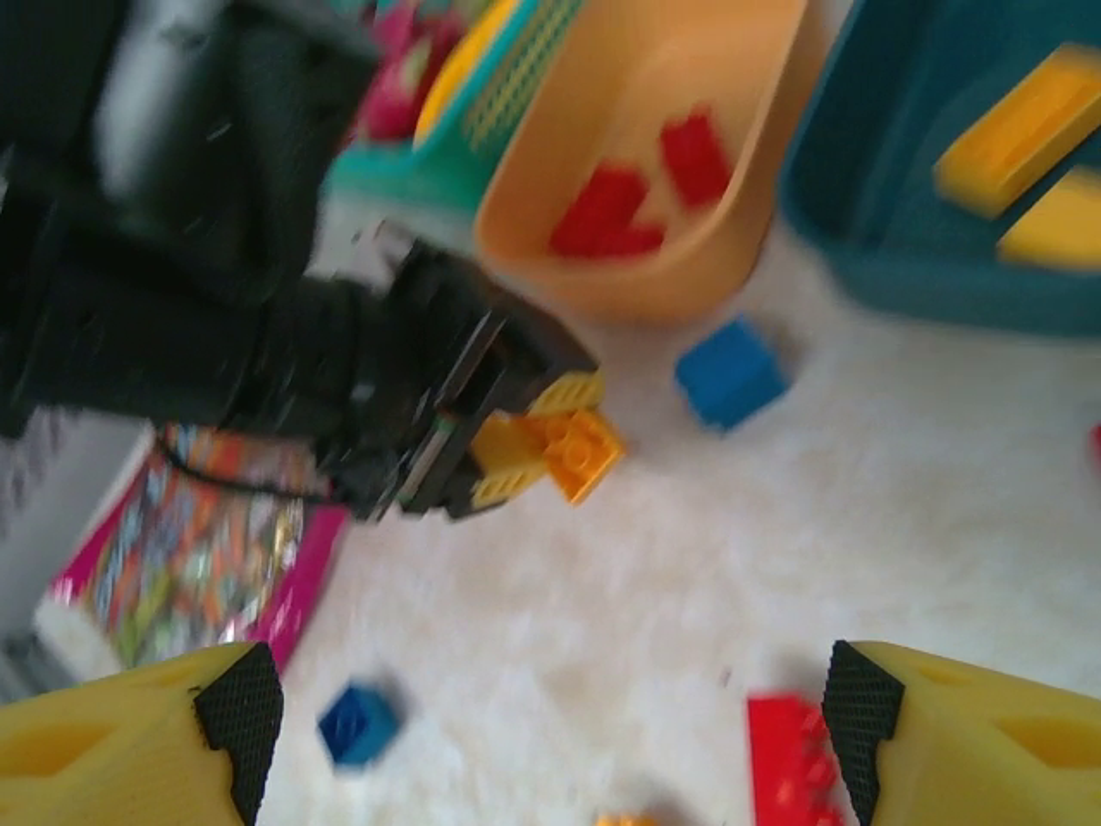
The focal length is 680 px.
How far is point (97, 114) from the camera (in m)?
0.139
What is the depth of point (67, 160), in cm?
14.2
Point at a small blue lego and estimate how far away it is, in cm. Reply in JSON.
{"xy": [728, 374], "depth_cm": 30.7}
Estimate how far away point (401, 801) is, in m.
0.332
